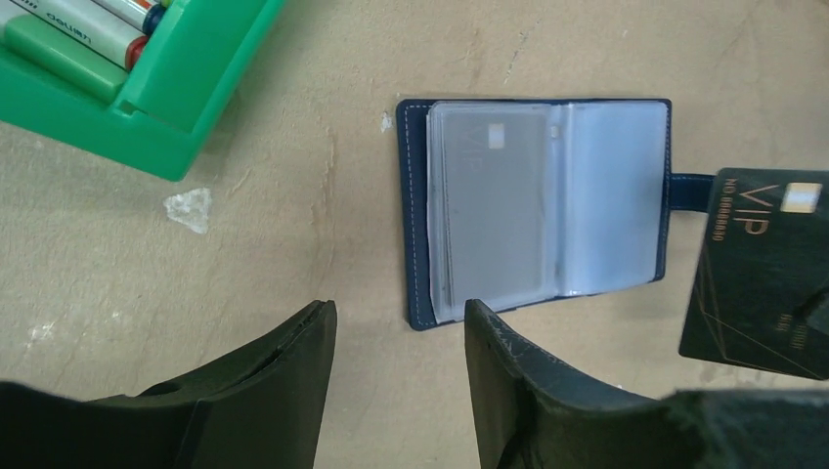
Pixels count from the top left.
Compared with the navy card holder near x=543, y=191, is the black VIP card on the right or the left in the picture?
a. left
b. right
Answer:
b
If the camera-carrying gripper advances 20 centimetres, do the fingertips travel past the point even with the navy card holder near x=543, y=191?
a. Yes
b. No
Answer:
a
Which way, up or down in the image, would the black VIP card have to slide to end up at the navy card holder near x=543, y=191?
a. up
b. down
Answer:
a
